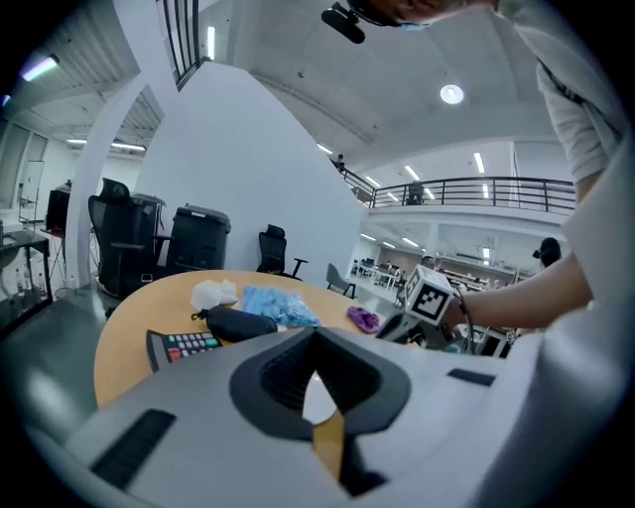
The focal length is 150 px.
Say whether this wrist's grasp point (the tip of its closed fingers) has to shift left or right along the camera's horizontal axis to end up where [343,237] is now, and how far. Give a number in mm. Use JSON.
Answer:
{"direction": "right", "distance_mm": 575}

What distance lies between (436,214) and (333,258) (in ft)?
9.193

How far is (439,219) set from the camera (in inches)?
118.21

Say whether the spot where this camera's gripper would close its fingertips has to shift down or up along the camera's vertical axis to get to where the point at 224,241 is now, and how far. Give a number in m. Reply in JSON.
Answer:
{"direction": "up", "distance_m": 0.177}

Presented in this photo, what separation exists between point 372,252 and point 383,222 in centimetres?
176.3

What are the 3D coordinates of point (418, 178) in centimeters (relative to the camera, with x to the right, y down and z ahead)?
(343.0, -255.3, 418.0)

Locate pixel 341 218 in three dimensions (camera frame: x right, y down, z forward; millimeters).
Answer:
(521, -721, 3034)

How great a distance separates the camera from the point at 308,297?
27.91 inches

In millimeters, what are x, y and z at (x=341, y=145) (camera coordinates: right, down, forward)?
(850, -3670, 4392)

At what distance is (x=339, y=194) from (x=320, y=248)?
1149 mm

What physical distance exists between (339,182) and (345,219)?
0.788 metres

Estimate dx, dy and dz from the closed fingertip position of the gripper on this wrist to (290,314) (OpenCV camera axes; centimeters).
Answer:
(-8.7, 12.7, 31.3)

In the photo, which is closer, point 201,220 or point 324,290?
point 324,290

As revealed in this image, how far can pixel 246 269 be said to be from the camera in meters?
2.068

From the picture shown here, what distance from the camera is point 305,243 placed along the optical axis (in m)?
2.600

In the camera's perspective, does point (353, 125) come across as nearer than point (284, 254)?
No

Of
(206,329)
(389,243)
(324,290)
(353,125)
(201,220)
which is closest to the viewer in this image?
(206,329)

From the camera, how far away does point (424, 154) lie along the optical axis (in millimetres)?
3368

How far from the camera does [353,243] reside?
3.412m

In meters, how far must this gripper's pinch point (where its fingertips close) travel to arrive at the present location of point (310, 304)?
0.549

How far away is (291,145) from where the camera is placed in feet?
6.793

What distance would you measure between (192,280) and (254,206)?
173.1cm

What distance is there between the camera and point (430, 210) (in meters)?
3.149

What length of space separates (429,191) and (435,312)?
4.828 m

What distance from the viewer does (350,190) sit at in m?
3.036

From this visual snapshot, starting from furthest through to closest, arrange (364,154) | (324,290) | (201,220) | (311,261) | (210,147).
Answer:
1. (364,154)
2. (311,261)
3. (210,147)
4. (201,220)
5. (324,290)

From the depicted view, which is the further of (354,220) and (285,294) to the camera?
(354,220)
